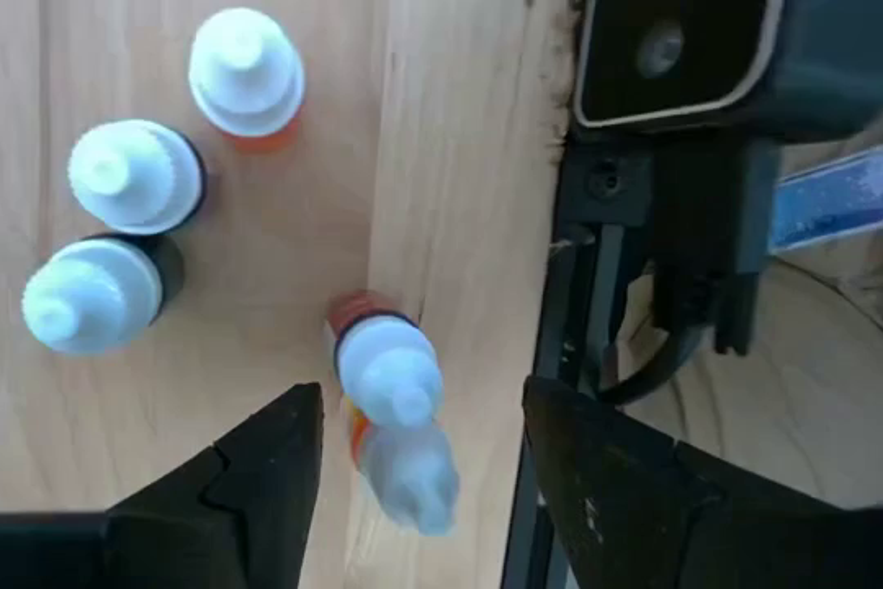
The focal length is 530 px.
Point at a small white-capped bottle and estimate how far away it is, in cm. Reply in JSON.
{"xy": [383, 350], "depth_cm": 8.7}
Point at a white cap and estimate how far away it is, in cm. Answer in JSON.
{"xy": [244, 67], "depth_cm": 6.8}
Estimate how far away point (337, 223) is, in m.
0.12
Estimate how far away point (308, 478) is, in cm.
9.2
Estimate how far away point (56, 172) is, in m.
0.11
